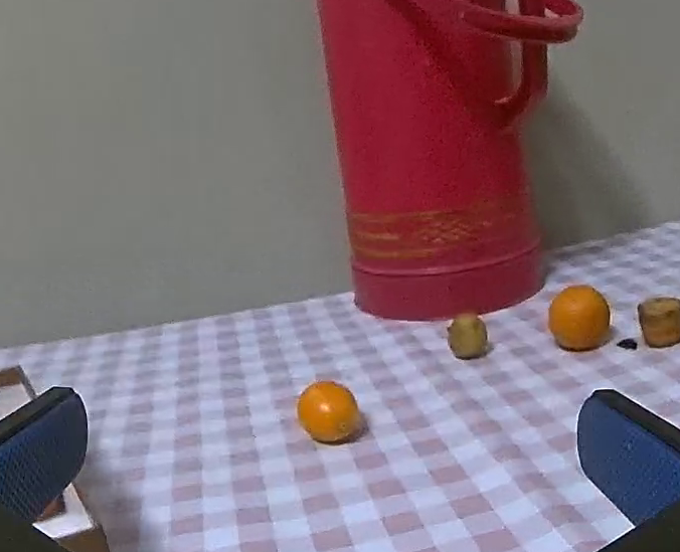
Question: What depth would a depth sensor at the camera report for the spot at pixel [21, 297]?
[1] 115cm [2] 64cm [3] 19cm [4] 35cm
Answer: [2]

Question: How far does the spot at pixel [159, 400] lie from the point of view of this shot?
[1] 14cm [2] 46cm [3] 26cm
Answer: [2]

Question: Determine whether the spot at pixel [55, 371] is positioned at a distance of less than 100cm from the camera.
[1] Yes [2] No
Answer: [1]

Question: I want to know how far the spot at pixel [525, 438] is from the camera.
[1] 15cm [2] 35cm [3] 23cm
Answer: [2]

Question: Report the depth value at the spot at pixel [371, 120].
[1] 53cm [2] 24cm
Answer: [1]

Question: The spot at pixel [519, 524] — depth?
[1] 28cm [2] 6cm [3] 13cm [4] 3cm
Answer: [1]

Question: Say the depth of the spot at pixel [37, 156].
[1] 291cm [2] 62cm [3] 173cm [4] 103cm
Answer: [2]

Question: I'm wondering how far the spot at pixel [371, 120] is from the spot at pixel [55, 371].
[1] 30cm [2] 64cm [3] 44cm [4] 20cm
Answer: [1]

